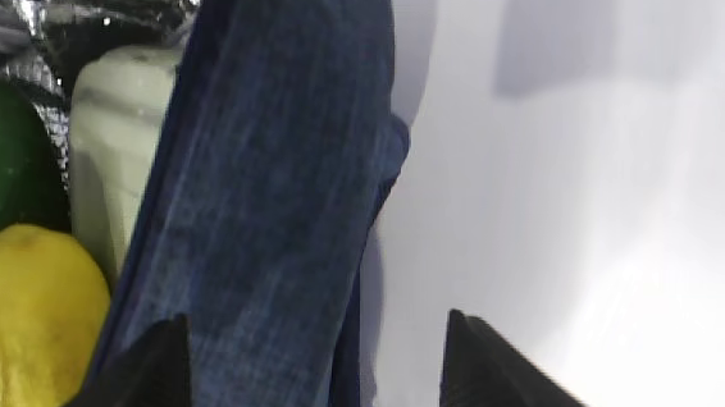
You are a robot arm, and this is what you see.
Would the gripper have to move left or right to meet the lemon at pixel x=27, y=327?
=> left
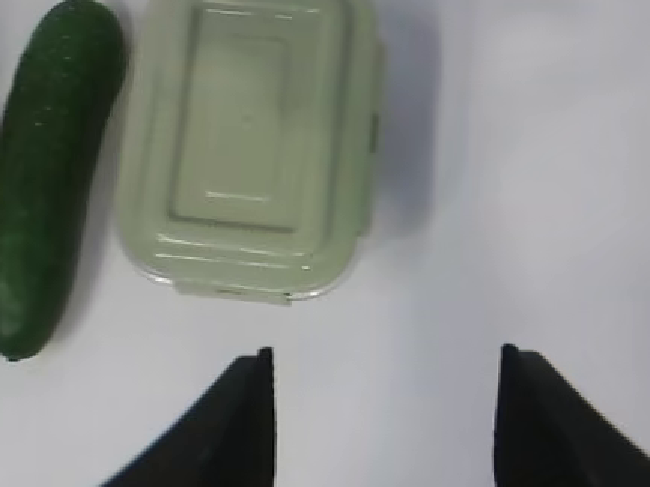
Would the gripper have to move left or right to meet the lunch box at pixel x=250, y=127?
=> left
